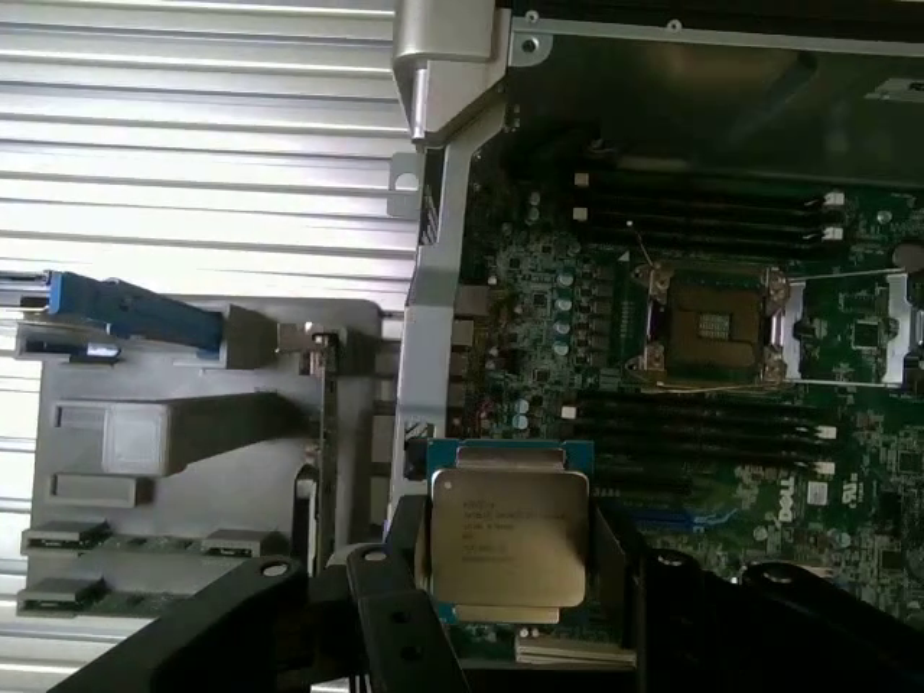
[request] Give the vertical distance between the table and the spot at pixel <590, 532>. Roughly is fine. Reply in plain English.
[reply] Measured up from the table, the spot at pixel <590, 532> is at 0.21 m.
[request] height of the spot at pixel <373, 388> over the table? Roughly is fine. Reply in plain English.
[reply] Measured up from the table, the spot at pixel <373, 388> is at 0.00 m.
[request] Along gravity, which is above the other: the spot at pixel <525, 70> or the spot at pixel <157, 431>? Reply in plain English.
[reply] The one that's higher is the spot at pixel <525, 70>.
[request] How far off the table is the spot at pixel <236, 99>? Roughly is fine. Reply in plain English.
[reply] The spot at pixel <236, 99> is 0.00 m above the table.
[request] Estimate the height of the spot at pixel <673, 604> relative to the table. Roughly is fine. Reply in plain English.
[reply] The spot at pixel <673, 604> is 0.26 m above the table.
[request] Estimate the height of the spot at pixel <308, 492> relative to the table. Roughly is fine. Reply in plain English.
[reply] Relative to the table, the height of the spot at pixel <308, 492> is 0.07 m.
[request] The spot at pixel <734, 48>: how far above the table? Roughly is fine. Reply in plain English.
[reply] Measured up from the table, the spot at pixel <734, 48> is at 0.17 m.
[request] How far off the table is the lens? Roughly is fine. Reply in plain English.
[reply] The camera is 0.36 m above the table.
